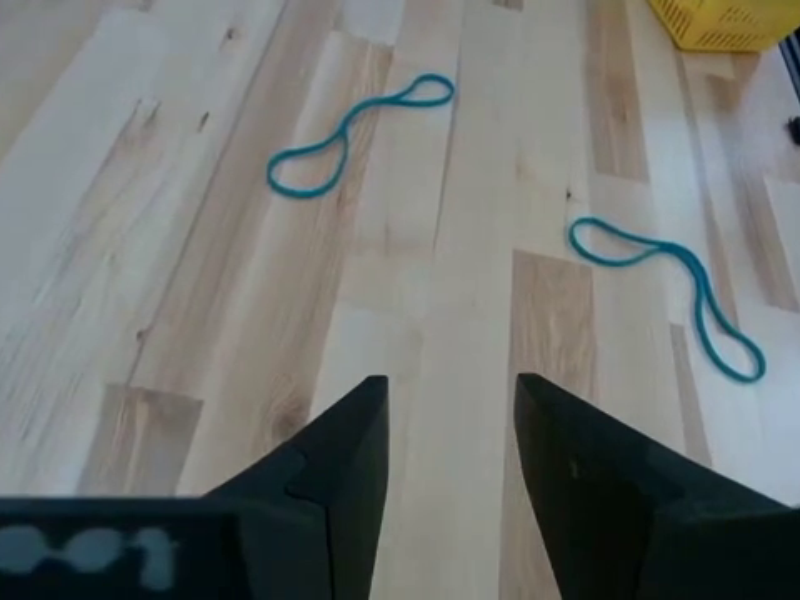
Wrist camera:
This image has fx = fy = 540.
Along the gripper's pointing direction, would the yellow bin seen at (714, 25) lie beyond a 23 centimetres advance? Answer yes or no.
yes
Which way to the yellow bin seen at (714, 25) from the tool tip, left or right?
Right.
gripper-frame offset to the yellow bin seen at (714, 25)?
21.8 centimetres to the right, 11.6 centimetres up, 35.4 centimetres forward.
